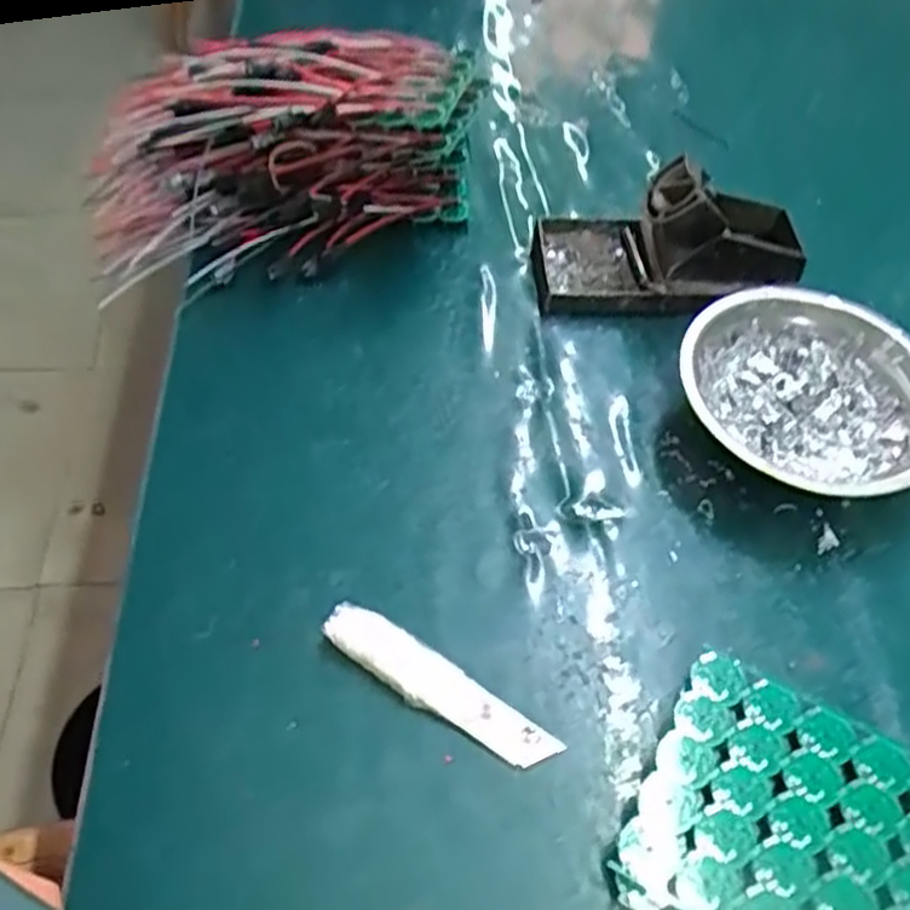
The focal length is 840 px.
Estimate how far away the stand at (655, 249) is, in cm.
47.1
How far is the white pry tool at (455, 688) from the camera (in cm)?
34.1
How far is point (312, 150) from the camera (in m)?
0.42
